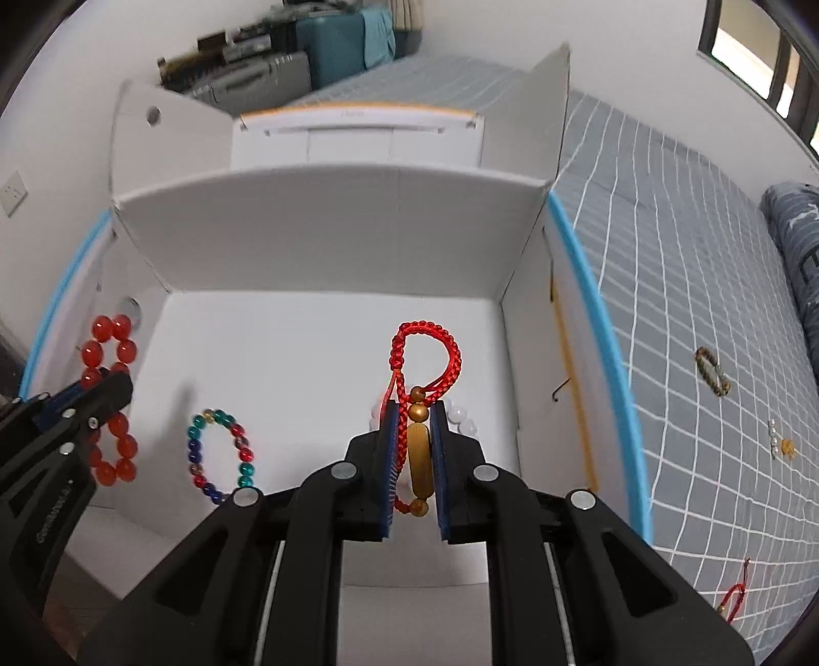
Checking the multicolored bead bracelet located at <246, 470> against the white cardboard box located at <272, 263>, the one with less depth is the multicolored bead bracelet.
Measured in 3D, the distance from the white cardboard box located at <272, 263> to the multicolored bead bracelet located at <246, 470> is 15.4 cm.
